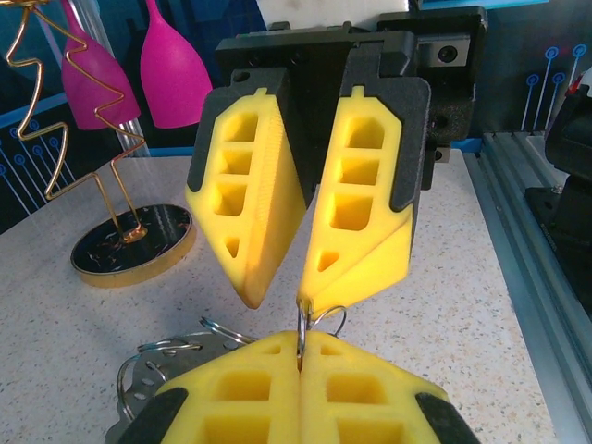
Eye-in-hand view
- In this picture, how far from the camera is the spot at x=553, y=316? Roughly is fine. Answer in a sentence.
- Relative to the camera, the spot at x=553, y=316 sits at a depth of 31 cm.
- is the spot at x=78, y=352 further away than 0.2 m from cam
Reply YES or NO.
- YES.
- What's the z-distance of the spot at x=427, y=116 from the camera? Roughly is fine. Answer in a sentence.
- Looking through the camera, the spot at x=427, y=116 is about 10 cm away.
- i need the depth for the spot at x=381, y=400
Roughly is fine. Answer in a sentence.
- The z-distance from the camera to the spot at x=381, y=400 is 7 cm.
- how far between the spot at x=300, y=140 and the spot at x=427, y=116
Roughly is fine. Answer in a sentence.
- The spot at x=427, y=116 lies at a distance from the spot at x=300, y=140 of about 5 cm.
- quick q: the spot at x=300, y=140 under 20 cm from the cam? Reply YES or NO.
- YES.
